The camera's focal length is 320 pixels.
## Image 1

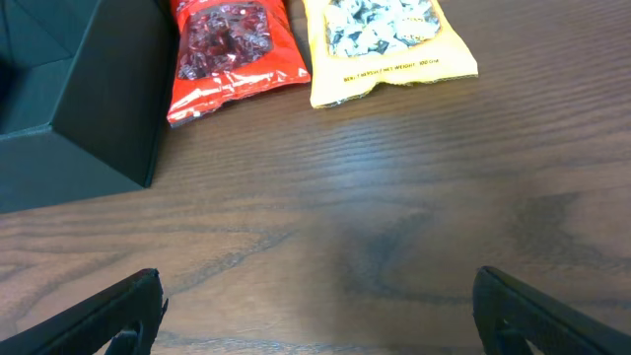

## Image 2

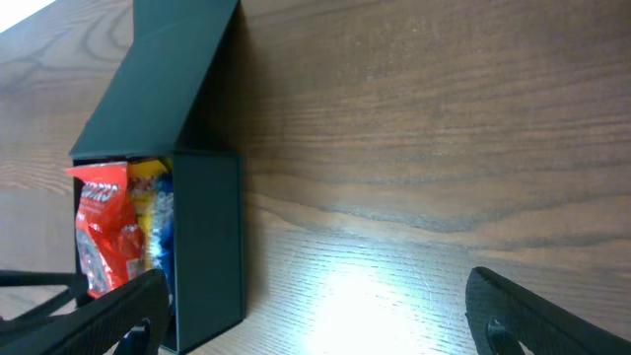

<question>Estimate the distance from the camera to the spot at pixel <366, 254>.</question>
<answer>10.5 inches.</answer>
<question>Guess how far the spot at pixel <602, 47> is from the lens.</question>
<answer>7.3 inches.</answer>
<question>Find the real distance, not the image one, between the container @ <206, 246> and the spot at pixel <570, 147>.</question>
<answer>11.3 inches.</answer>
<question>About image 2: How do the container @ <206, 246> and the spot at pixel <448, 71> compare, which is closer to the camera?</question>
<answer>The spot at pixel <448, 71>.</answer>
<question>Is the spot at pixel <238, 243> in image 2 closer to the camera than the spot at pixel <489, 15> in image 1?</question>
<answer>No.</answer>
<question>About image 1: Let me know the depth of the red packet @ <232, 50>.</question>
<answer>9.6 inches.</answer>
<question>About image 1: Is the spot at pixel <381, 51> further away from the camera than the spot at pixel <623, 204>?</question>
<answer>Yes.</answer>
